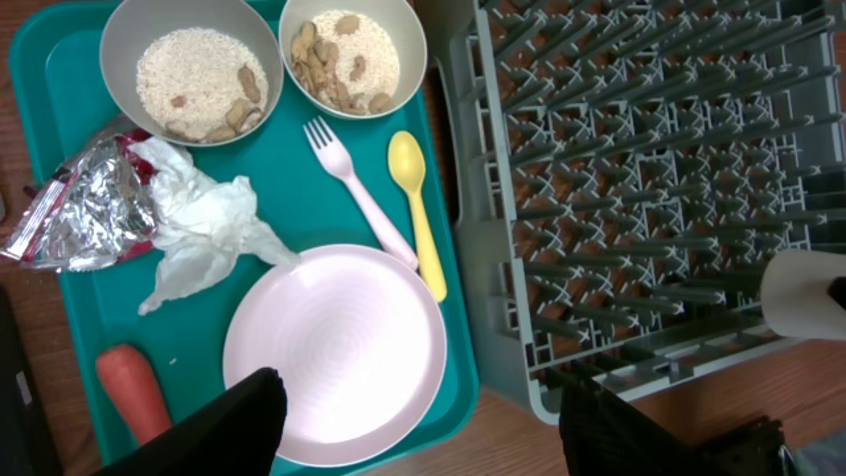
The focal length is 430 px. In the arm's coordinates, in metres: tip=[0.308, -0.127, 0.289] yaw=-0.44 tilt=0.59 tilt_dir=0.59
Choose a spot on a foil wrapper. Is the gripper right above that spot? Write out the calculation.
Foil wrapper: pixel (86, 226)
Going straight down, the gripper lands at: (314, 290)
Gap right in the image ≈ -0.159 m
Gap up in the image ≈ 0.049 m
Image right, in the arm's axes = (cos(yaw), sin(yaw)) = (cos(-0.44), sin(-0.44)) = (0.905, -0.426)
Image up, in the arm's axes = (-sin(yaw), cos(yaw)) = (0.426, 0.905)
Move = gap right × image right + gap up × image up = -0.159 × (0.905, -0.426) + 0.049 × (0.426, 0.905) = (-0.123, 0.112) m
Goal = tip + move = (0.308, -0.127) + (-0.123, 0.112) = (0.185, -0.015) m
Length of the move = √((-0.123)² + 0.112²) = 0.166 m
Lined up (within 0.02 m)? 0.166 ≥ 0.02, so no
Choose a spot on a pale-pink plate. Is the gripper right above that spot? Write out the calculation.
Pale-pink plate: pixel (339, 321)
Going straight down, the gripper lands at: (314, 290)
Gap right in the image ≈ 0.021 m
Gap up in the image ≈ -0.029 m
Image right, in the arm's axes = (cos(yaw), sin(yaw)) = (cos(-0.44), sin(-0.44)) = (0.905, -0.426)
Image up, in the arm's axes = (-sin(yaw), cos(yaw)) = (0.426, 0.905)
Move = gap right × image right + gap up × image up = 0.021 × (0.905, -0.426) + (-0.029) × (0.426, 0.905) = (0.007, -0.035) m
Goal = tip + move = (0.308, -0.127) + (0.007, -0.035) = (0.315, -0.162) m
Length of the move = √(0.007² + (-0.035)²) = 0.036 m
Lined up (within 0.02 m)? 0.036 ≥ 0.02, so no
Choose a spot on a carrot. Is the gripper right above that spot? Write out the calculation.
Carrot: pixel (124, 370)
Going straight down, the gripper lands at: (314, 290)
Gap right in the image ≈ -0.134 m
Gap up in the image ≈ -0.054 m
Image right, in the arm's axes = (cos(yaw), sin(yaw)) = (cos(-0.44), sin(-0.44)) = (0.905, -0.426)
Image up, in the arm's axes = (-sin(yaw), cos(yaw)) = (0.426, 0.905)
Move = gap right × image right + gap up × image up = -0.134 × (0.905, -0.426) + (-0.054) × (0.426, 0.905) = (-0.144, 0.008) m
Goal = tip + move = (0.308, -0.127) + (-0.144, 0.008) = (0.164, -0.119) m
Length of the move = √((-0.144)² + 0.008²) = 0.144 m
Lined up (within 0.02 m)? 0.144 ≥ 0.02, so no
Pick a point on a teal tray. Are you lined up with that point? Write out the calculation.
Teal tray: pixel (307, 205)
Going straight down, the gripper lands at: (314, 290)
Gap right in the image ≈ -0.007 m
Gap up in the image ≈ 0.073 m
Image right, in the arm's axes = (cos(yaw), sin(yaw)) = (cos(-0.44), sin(-0.44)) = (0.905, -0.426)
Image up, in the arm's axes = (-sin(yaw), cos(yaw)) = (0.426, 0.905)
Move = gap right × image right + gap up × image up = -0.007 × (0.905, -0.426) + 0.073 × (0.426, 0.905) = (0.025, 0.069) m
Goal = tip + move = (0.308, -0.127) + (0.025, 0.069) = (0.333, -0.058) m
Length of the move = √(0.025² + 0.069²) = 0.073 m
Lined up (within 0.02 m)? 0.073 ≥ 0.02, so no
